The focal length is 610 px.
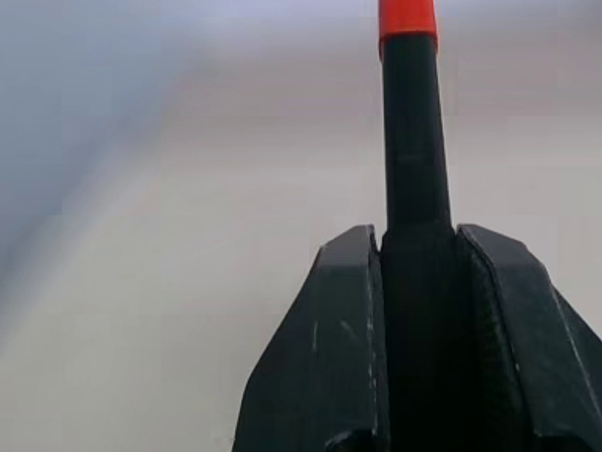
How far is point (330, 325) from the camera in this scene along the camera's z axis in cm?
7.0

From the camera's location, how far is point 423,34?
109mm

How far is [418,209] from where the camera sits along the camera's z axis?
0.307 feet

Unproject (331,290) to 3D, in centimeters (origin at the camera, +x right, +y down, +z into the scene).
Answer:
(0.4, 0.8, 7.6)

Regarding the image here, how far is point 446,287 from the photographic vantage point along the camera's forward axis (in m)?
0.083

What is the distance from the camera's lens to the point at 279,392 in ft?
0.212

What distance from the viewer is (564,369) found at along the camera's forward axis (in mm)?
61

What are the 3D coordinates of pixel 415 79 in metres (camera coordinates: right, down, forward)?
(0.020, -0.026, 0.105)

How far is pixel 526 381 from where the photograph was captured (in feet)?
0.197

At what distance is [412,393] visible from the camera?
7.6cm

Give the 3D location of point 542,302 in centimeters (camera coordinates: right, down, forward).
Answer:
(2.8, 0.9, 6.9)

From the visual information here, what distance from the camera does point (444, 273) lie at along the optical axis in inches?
3.31

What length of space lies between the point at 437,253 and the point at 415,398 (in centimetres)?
2.1

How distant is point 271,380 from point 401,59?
6.6cm
